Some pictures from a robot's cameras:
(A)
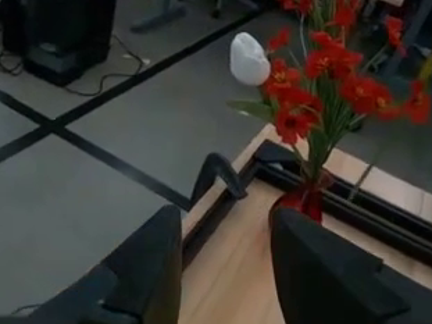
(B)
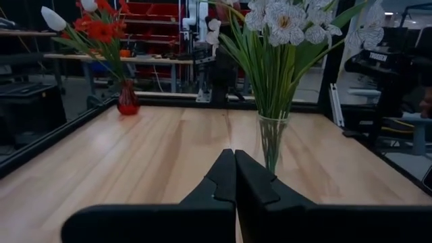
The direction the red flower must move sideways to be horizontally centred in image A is left.
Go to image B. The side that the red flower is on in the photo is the left.
